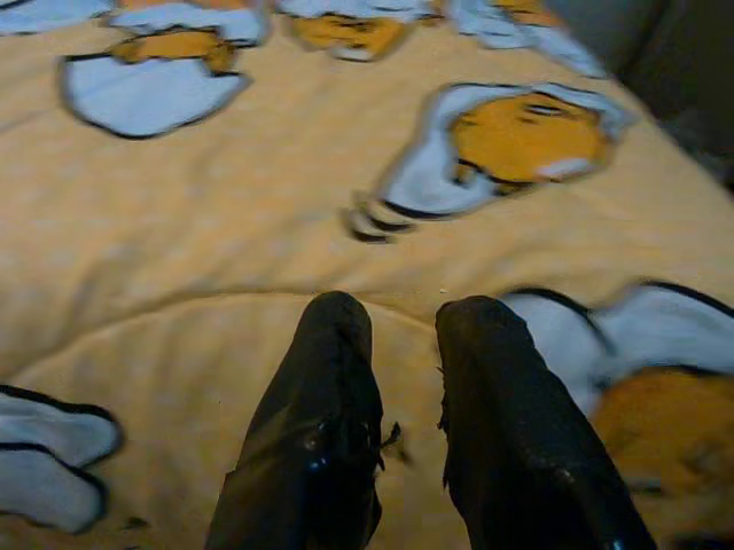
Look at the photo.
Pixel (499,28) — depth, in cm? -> Roughly 50.1 cm.
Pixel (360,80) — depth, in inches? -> Close to 15.1 in.
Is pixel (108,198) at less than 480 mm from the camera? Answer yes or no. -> yes
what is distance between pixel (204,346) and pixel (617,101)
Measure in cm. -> My estimate is 39.7 cm.
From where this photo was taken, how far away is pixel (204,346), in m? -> 0.257 m.
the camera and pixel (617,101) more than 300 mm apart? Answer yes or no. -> yes
